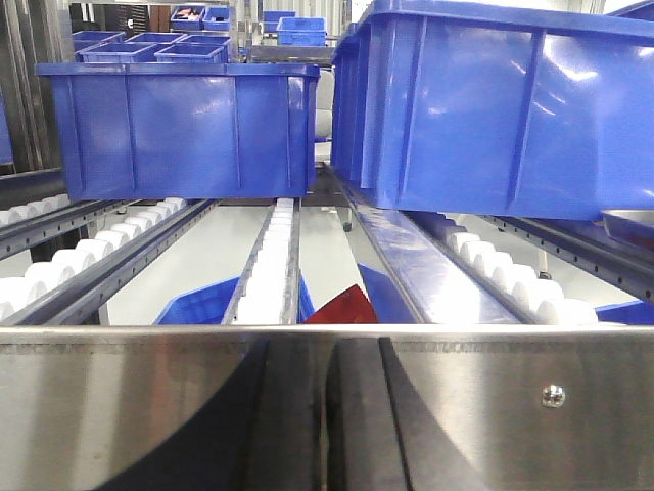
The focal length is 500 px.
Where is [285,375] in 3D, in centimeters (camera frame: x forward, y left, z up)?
(8.7, 0.5, -2.6)

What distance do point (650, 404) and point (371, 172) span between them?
345 mm

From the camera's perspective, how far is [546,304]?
0.28 m

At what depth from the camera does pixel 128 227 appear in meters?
0.50

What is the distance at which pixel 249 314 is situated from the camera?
0.850 feet

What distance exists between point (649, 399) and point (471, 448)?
5.5 centimetres

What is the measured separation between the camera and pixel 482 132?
17.54 inches

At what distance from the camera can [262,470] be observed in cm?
6.7

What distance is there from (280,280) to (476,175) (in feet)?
0.78

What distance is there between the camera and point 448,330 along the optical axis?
168mm

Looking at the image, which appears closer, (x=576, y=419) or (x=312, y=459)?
(x=312, y=459)

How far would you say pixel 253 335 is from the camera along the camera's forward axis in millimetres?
164

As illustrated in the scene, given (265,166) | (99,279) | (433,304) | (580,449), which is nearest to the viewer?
(580,449)

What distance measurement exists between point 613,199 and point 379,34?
0.856 ft

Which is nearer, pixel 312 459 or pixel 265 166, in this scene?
pixel 312 459

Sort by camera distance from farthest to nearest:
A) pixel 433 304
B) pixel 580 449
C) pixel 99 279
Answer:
pixel 99 279 > pixel 433 304 > pixel 580 449

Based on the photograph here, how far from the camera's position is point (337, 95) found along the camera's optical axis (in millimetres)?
809

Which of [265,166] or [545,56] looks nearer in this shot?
[545,56]

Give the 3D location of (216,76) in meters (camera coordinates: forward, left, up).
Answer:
(0.620, 0.120, 0.180)

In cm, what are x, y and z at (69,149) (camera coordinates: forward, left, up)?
(66.4, 31.8, 9.6)

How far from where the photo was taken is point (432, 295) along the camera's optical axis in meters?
0.26

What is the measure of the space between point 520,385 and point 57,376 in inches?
5.97

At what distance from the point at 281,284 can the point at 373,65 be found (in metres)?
0.24
